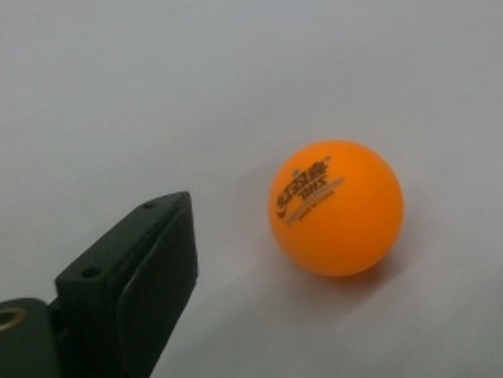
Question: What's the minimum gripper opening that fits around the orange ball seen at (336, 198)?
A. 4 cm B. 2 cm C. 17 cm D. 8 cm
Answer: A

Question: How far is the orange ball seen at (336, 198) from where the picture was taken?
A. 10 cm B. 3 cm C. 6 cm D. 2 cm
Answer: A

